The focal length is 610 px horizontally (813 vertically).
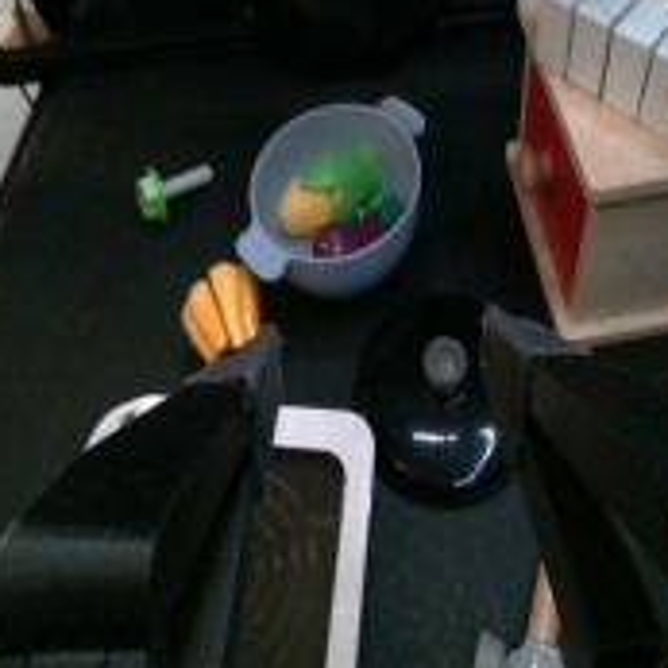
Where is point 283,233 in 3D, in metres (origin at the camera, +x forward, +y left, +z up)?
(0.446, 0.037, 0.056)

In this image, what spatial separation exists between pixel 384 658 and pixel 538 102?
27.5 centimetres

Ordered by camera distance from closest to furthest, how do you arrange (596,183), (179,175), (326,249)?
(596,183) < (326,249) < (179,175)

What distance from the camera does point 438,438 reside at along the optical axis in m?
0.362

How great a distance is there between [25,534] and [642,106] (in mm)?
341

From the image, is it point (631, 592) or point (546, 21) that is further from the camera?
point (546, 21)

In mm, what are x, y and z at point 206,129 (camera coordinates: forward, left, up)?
(549, 116, 140)

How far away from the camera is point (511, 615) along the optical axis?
0.324 meters

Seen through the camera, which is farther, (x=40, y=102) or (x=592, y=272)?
(x=40, y=102)

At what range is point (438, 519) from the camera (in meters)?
0.355

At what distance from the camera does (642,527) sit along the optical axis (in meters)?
0.082

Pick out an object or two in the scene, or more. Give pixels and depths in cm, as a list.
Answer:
- roll [639,44]: 30.5 cm

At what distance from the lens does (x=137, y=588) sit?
2.85 inches

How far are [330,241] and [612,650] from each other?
1.065 feet

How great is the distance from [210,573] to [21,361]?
0.389 metres

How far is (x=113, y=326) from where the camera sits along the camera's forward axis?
44.8 cm

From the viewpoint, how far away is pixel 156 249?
1.579 ft

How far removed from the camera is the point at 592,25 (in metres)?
0.321
